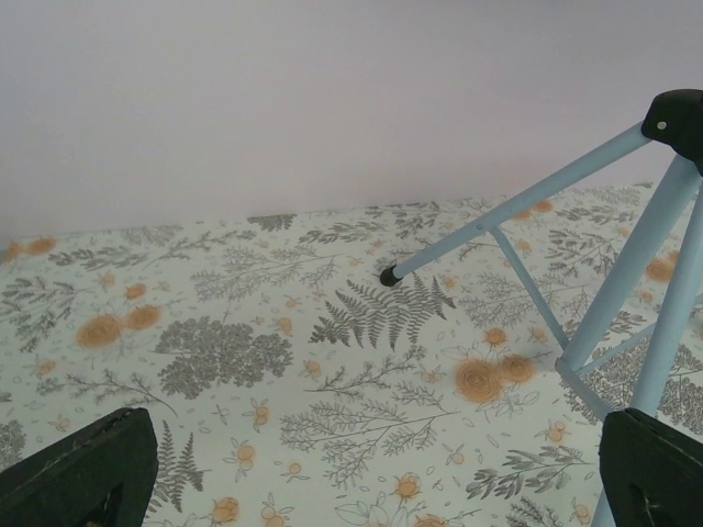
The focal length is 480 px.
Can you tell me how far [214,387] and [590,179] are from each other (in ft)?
1.784

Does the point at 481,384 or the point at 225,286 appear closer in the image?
the point at 481,384

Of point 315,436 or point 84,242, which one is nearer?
point 315,436

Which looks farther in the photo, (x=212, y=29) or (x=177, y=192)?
(x=177, y=192)

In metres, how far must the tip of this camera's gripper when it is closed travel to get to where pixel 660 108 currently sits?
0.252

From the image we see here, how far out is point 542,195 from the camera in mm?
328

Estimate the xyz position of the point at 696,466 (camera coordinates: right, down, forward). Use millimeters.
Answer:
(49, 29, 66)

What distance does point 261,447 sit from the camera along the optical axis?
39.0 centimetres

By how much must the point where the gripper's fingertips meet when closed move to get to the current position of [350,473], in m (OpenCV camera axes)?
(-0.006, 0.132, 0.280)

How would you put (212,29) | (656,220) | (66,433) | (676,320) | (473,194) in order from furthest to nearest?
(473,194) → (212,29) → (66,433) → (656,220) → (676,320)

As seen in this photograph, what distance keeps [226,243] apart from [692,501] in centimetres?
53.2

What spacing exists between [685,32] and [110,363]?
68.2 centimetres

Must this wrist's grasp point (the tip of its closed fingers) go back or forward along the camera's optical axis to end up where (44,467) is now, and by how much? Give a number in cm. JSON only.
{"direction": "back", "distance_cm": 2.7}

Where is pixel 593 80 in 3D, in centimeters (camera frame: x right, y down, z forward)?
(27.5, -20.8, 52.5)

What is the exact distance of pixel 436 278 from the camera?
0.524m

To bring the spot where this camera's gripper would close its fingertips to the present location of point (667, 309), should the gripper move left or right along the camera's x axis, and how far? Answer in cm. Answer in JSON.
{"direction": "right", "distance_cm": 16.3}

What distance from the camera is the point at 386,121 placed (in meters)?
0.526

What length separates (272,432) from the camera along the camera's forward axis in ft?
1.308

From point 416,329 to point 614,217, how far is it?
1.082 feet

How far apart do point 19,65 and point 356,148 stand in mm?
325

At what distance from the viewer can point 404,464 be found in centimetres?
38.1

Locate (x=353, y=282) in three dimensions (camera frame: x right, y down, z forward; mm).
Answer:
(2, 21, 517)

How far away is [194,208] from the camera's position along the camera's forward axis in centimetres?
56.8

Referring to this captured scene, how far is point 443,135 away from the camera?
0.549 metres

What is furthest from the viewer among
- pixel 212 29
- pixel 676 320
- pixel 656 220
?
pixel 212 29

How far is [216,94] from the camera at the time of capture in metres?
0.476

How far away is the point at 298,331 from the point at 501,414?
20.4 cm
